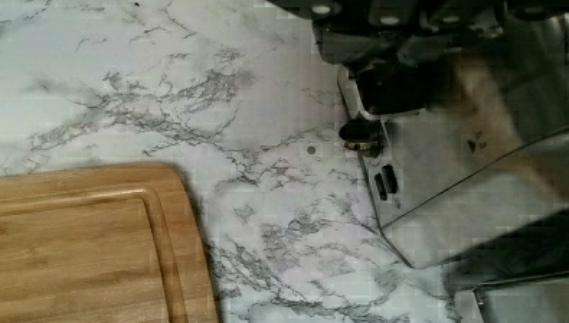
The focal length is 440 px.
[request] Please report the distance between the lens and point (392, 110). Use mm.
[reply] 200 millimeters
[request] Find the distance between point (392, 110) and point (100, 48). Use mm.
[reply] 230 millimeters
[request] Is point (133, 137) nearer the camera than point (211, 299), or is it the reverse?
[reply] point (211, 299)
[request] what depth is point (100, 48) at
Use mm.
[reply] 325 millimeters
